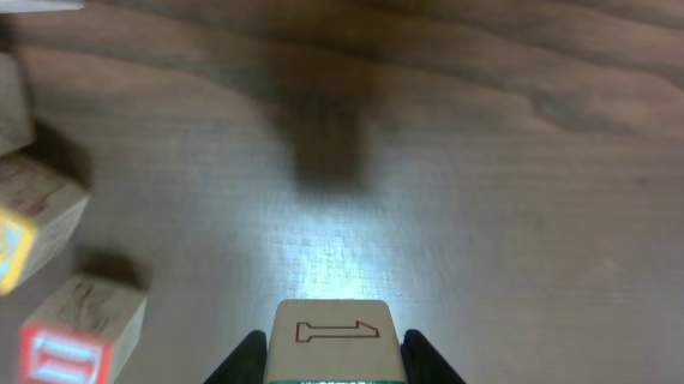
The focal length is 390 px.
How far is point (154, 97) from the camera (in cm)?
12.8
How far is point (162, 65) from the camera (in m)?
0.124
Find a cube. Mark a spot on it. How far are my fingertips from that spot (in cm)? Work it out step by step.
Where the fingertips would meet: pixel (324, 354), depth ≈ 9.5 cm
Cube: pixel (334, 377), depth ≈ 7.4 cm
Ahead = object depth − fingertip depth = 7.4 − 9.5 = -2.1 cm
Right of the fingertips ≈ 0.2 cm
Down from the fingertips ≈ -0.3 cm
Total distance = √(ahead² + right² + down²) = √((-2.1)² + 0.2² + (-0.3)²) = 2.1 cm
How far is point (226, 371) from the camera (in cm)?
7.4
